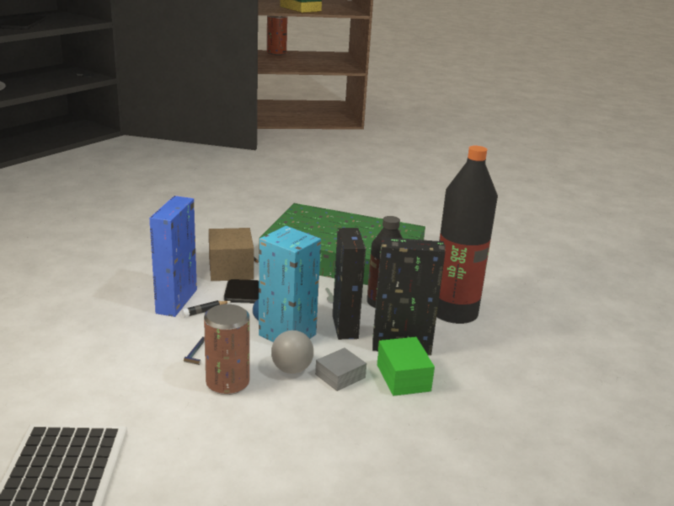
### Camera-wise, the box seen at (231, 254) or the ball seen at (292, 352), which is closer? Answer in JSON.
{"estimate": "ball"}

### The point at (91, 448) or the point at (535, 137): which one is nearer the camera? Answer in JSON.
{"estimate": "point at (91, 448)"}

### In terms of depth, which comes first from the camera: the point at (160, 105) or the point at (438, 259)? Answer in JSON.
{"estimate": "point at (438, 259)"}

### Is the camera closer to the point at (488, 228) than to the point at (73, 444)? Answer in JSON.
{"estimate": false}

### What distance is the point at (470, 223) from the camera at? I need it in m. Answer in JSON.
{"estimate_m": 1.23}

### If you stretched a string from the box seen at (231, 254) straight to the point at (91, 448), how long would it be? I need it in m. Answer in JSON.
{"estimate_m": 0.51}

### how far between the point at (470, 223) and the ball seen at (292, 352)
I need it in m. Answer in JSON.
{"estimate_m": 0.37}

